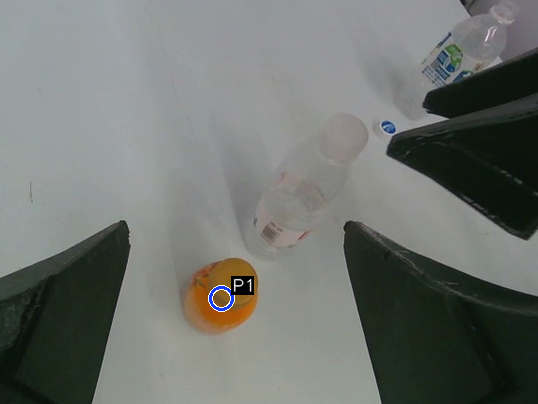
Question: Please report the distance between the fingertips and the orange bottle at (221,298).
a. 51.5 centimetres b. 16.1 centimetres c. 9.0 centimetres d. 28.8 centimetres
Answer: b

